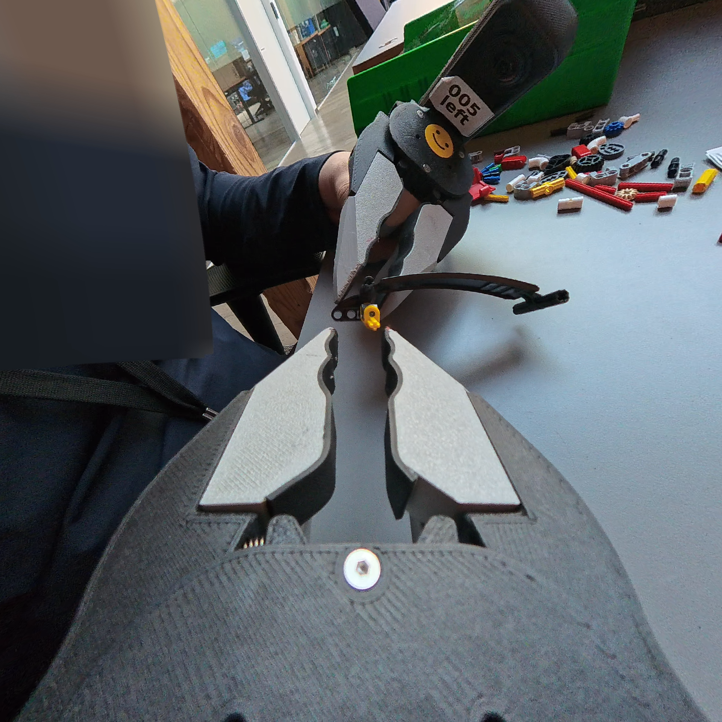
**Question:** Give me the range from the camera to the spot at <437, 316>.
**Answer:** 22.6 cm

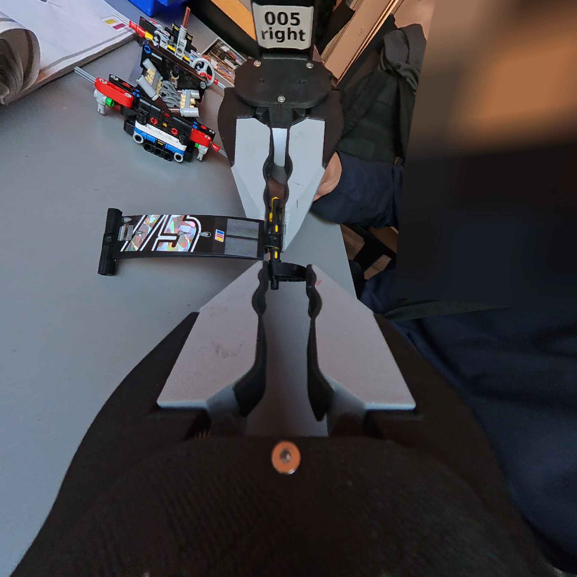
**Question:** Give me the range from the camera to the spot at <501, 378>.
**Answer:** 21.0 cm

